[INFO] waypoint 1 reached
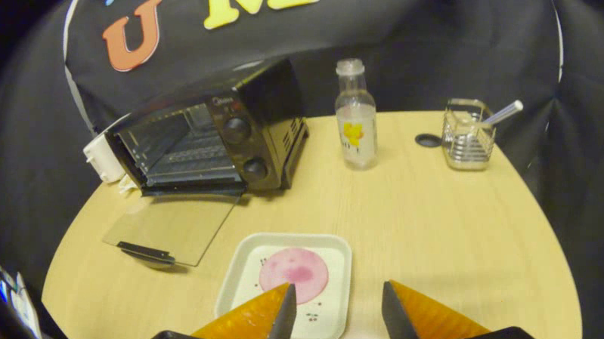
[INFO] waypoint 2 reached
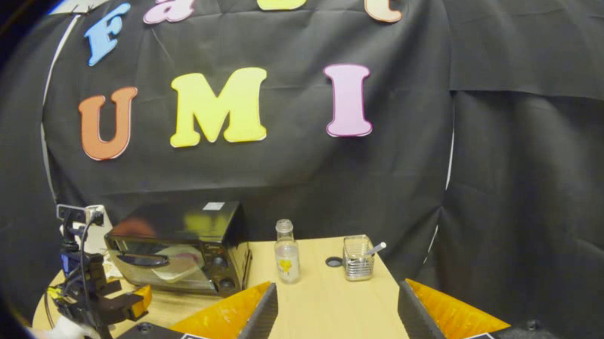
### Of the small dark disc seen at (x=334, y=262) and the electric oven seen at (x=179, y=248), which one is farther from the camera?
the small dark disc

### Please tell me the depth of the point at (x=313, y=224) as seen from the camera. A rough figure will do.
92 cm

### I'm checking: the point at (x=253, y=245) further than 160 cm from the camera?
no

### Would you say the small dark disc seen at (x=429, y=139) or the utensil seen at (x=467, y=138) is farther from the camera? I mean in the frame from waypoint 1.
the small dark disc

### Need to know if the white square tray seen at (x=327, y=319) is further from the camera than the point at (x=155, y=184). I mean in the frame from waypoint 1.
no

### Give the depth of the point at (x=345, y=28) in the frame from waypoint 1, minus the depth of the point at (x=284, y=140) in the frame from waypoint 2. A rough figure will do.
-31 cm

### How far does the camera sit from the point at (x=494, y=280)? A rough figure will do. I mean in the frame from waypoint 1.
18 cm

